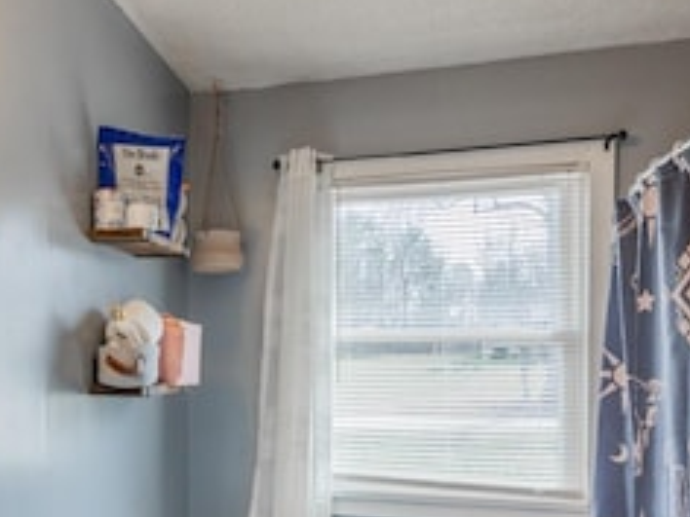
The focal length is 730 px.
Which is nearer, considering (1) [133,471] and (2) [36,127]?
(2) [36,127]

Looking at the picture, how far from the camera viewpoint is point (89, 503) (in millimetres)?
1703

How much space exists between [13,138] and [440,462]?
5.67ft

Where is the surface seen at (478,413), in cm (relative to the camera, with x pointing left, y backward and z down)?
(-40, -254, 52)

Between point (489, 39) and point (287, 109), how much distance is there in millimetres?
649

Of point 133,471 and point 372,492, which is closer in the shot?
point 133,471

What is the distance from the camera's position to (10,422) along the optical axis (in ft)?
4.44

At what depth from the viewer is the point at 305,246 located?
8.32 ft

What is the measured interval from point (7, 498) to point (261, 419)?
3.95 feet

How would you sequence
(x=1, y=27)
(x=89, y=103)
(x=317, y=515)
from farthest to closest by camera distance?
1. (x=317, y=515)
2. (x=89, y=103)
3. (x=1, y=27)

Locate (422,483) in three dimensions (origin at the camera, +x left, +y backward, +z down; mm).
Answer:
(-230, -2486, 758)

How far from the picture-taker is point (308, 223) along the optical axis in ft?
8.36

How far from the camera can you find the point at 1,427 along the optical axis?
1.32m

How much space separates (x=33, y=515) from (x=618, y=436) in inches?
61.4

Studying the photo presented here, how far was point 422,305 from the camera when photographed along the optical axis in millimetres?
2590

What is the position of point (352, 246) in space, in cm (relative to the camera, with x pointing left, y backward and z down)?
(1, -264, -2)

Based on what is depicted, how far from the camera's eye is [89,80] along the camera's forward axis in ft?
6.07

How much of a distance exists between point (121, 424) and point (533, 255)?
1424 millimetres

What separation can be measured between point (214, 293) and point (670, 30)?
1562mm

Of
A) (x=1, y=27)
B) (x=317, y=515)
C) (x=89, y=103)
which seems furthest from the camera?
(x=317, y=515)

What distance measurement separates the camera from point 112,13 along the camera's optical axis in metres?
2.03

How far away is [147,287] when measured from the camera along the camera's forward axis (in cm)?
221
